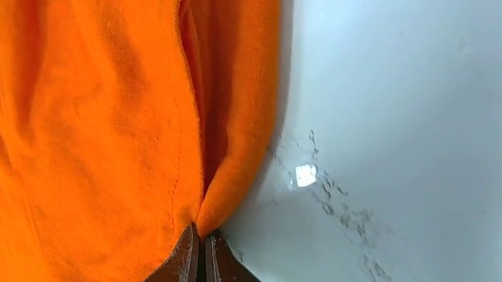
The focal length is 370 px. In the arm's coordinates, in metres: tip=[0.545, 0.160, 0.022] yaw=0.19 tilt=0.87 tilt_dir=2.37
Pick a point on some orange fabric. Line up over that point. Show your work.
Orange fabric: at (111, 79)
Spot straight below the gripper: (206, 234)
Gap right in the picture ≈ -0.038 m
Gap up in the picture ≈ 0.062 m
Picture right, in the arm's axes = (cos(yaw), sin(yaw)) = (cos(0.19), sin(0.19)) = (0.982, 0.189)
Picture up, in the arm's axes = (-sin(yaw), cos(yaw)) = (-0.189, 0.982)
Move = gap right × picture right + gap up × picture up = -0.038 × (0.982, 0.189) + 0.062 × (-0.189, 0.982) = (-0.049, 0.054) m
Goal = tip + move = (0.545, 0.160) + (-0.049, 0.054) = (0.496, 0.214) m
Distance to move = √((-0.049)² + 0.054²) = 0.073 m
Lined up to begin with (within 0.02 m)? 0.073 ≥ 0.02, so no
